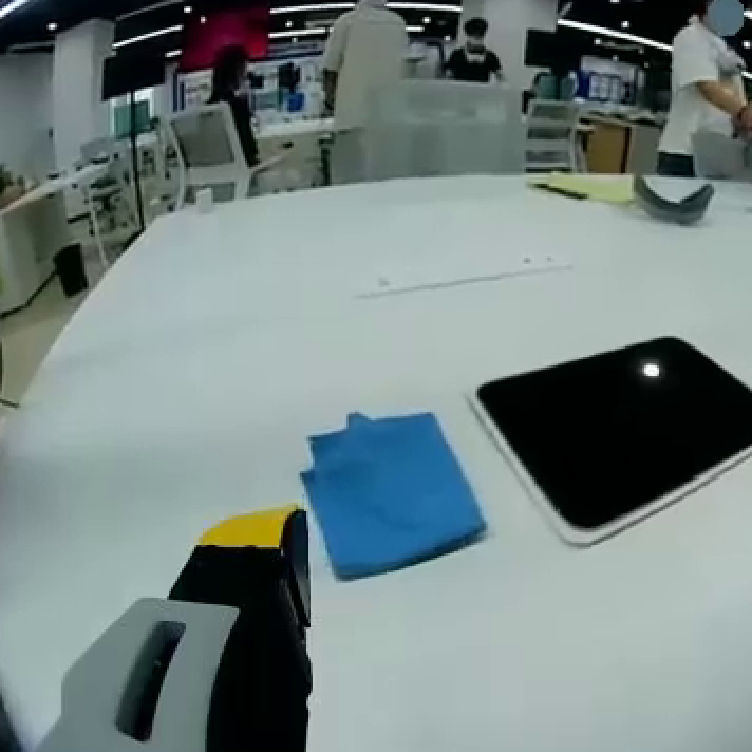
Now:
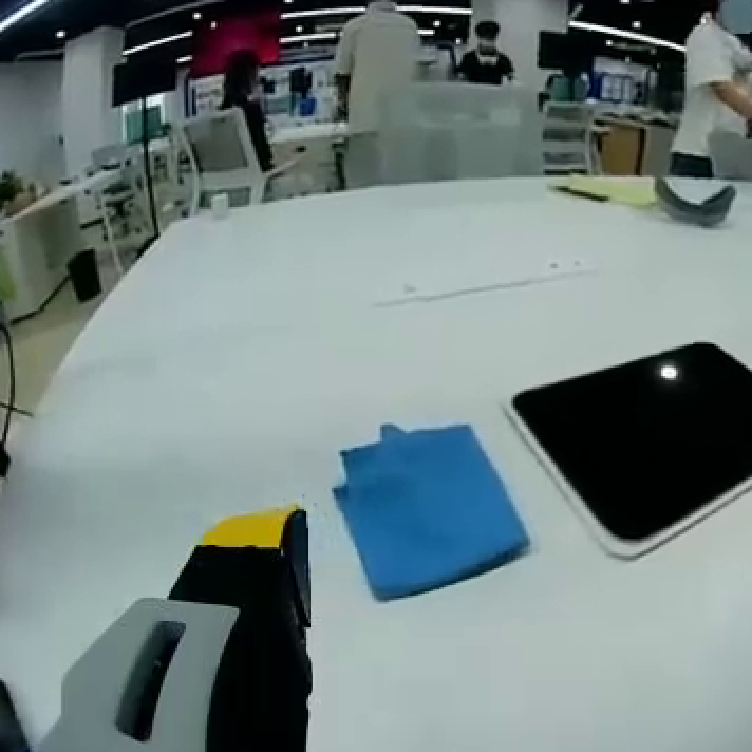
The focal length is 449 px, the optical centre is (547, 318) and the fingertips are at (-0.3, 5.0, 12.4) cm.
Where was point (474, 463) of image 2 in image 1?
[435, 450]
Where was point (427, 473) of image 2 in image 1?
[390, 459]
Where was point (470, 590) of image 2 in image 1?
[428, 572]
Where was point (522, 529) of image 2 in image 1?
[479, 514]
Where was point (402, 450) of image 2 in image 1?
[367, 437]
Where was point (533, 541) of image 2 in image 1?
[489, 527]
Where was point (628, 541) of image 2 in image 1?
[583, 529]
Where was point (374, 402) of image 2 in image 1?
[351, 394]
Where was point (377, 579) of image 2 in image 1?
[338, 558]
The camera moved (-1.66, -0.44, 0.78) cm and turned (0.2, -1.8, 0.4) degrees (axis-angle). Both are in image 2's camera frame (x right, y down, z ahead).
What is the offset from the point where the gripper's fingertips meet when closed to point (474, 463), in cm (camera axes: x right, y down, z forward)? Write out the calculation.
Same point in image 1: (435, 450)
Lens distortion: too large to triangulate
Depth by eye ≈ 27.1 cm
Right of the camera ≈ -4.6 cm
Down from the camera ≈ 9.2 cm
Offset = (right, down, depth) - fingertips = (-4.6, 9.2, 27.1) - (-0.3, 5.0, 12.4) = (-4.3, 4.2, 14.7) cm
Would the fingertips close on that exact spot? no
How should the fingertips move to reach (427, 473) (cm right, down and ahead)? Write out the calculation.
Same point in image 1: (390, 459)
Lens distortion: too large to triangulate
Depth by eye ≈ 26.0 cm
Right of the camera ≈ -7.4 cm
Down from the camera ≈ 9.6 cm
Offset = (right, down, depth) - fingertips = (-7.4, 9.6, 26.0) - (-0.3, 5.0, 12.4) = (-7.1, 4.6, 13.6) cm
Would the fingertips close on that exact spot? no
